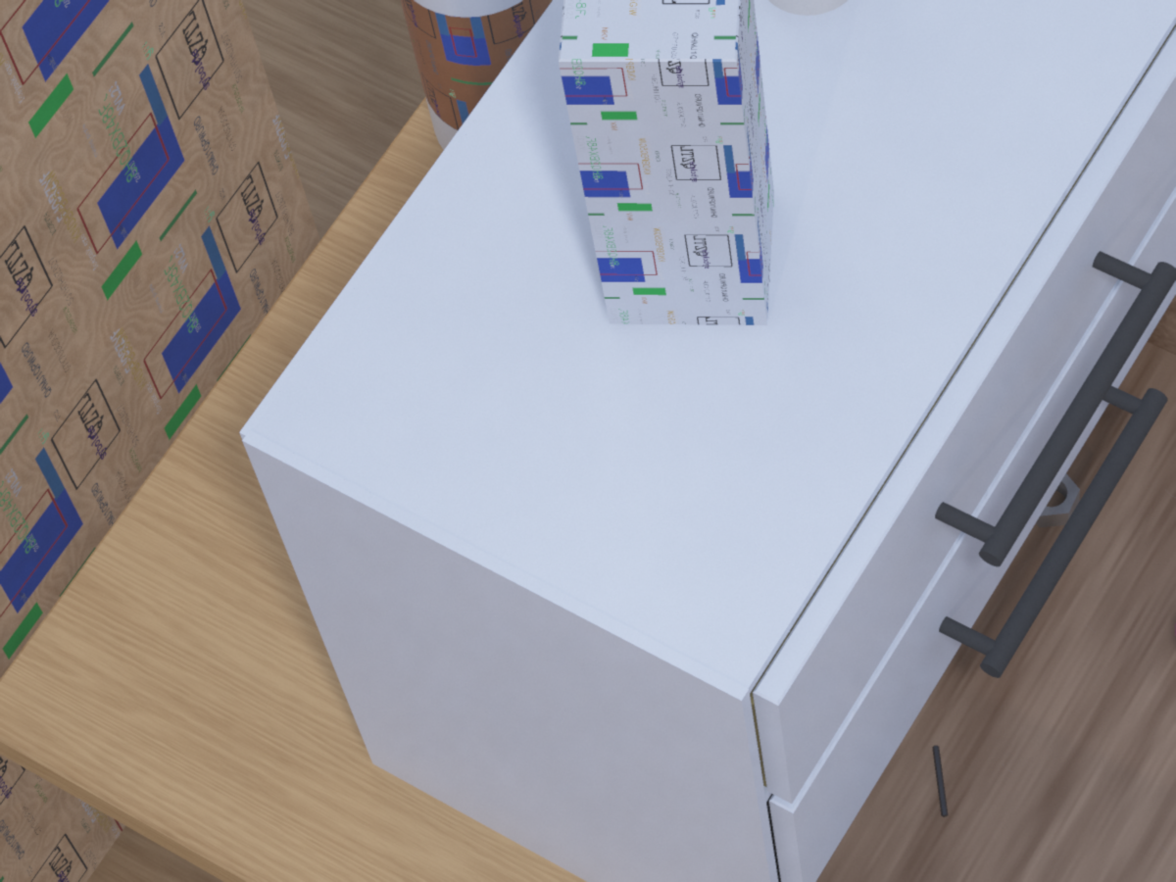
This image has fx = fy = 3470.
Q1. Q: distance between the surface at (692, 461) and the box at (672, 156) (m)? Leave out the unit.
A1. 0.15

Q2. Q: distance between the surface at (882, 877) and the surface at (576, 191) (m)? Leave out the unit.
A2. 0.41

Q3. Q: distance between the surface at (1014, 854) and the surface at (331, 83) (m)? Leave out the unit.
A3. 1.54

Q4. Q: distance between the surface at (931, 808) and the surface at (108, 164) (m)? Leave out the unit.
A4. 0.82

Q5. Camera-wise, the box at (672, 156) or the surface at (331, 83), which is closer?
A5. box at (672, 156)

